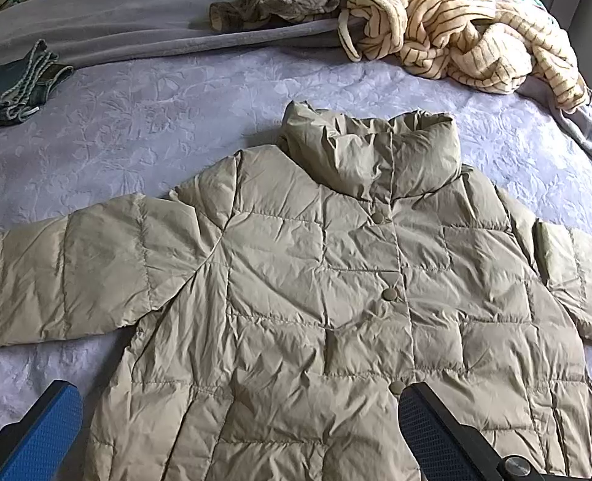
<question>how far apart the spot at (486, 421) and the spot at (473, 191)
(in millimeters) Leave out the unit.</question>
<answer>271</answer>
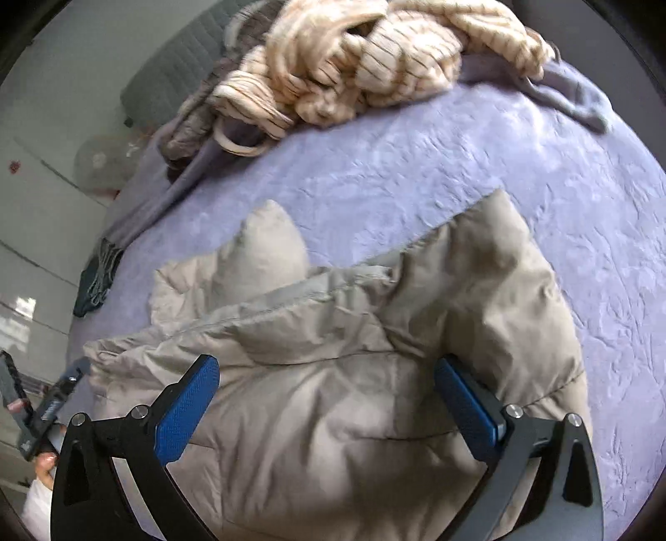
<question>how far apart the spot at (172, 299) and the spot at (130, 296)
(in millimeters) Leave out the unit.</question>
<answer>309</answer>
